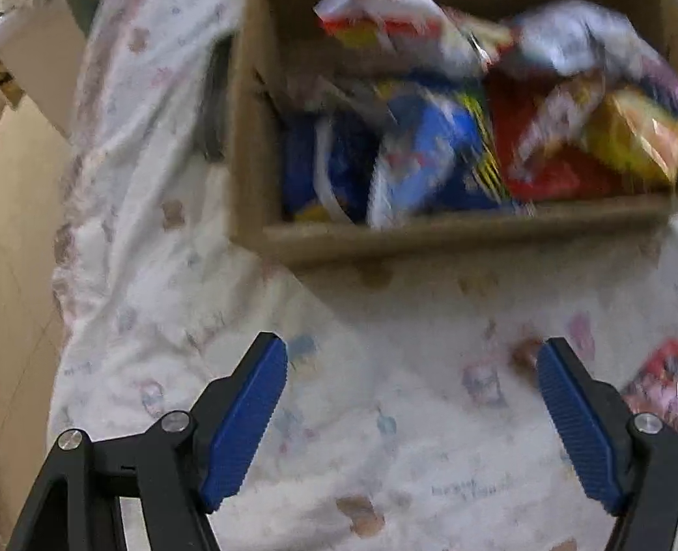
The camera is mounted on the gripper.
From the camera's point of view, is the surface at x=350, y=114 or the surface at x=460, y=528 farther away? -> The surface at x=350, y=114.
How far is the surface at x=634, y=406 from me, looking through this camera? -> About 17.6 cm.
Estimate the distance from the camera to the surface at x=268, y=185. -> About 20.7 cm.
